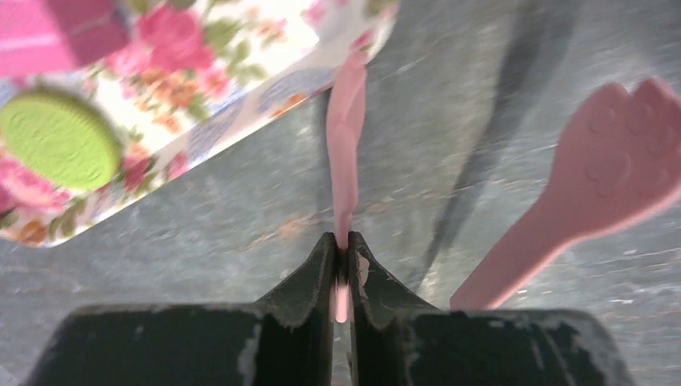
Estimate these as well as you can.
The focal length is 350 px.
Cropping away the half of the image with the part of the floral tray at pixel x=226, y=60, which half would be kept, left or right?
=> right
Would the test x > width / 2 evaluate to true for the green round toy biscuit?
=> no
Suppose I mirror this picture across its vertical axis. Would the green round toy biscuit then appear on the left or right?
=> right
